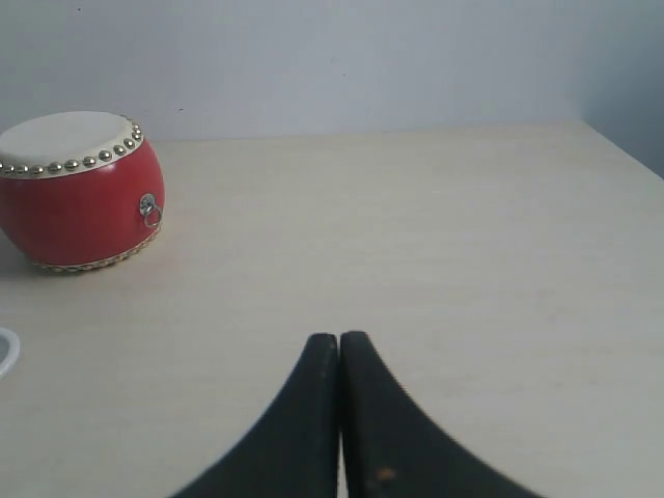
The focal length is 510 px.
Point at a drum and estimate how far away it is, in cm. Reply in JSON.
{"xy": [73, 198], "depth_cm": 38.5}
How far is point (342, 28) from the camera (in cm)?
61.5
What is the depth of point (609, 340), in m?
0.365
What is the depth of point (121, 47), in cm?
61.0
